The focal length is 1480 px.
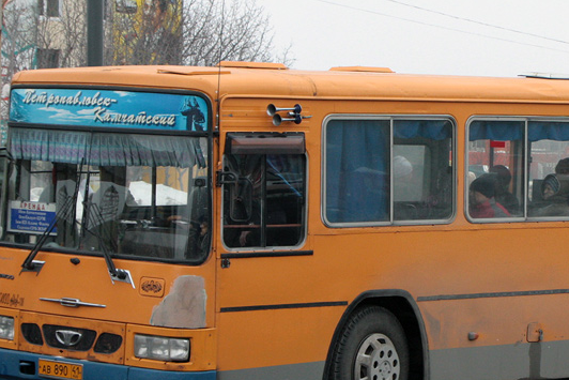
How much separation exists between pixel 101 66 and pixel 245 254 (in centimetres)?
249

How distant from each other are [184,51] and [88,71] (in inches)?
1688

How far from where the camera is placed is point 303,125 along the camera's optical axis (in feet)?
34.3

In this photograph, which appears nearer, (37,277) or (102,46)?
(37,277)

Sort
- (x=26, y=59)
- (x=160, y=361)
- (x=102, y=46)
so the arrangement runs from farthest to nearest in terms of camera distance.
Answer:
(x=26, y=59)
(x=102, y=46)
(x=160, y=361)

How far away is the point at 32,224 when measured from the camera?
1089 centimetres

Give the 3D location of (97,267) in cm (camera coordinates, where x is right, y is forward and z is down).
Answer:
(-128, 1040, 53)

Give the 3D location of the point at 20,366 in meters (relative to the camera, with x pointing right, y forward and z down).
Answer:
(-1.87, 10.80, 1.25)

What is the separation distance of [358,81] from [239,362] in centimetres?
226

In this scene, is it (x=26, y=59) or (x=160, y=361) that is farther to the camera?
(x=26, y=59)

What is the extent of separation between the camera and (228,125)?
10.1 meters

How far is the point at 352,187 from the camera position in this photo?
35.1ft

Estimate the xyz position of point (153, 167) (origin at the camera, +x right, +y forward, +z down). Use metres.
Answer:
(-0.90, 10.26, -0.16)

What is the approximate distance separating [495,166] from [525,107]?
559 millimetres

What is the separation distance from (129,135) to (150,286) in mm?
1098

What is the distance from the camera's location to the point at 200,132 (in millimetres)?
10093

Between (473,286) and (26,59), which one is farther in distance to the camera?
(26,59)

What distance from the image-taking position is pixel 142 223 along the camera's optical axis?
10287 mm

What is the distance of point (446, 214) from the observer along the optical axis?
11.2 m

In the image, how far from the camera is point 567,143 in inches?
467

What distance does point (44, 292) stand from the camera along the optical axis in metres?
10.7

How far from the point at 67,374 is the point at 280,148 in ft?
7.02

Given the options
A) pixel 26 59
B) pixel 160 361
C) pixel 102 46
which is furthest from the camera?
pixel 26 59
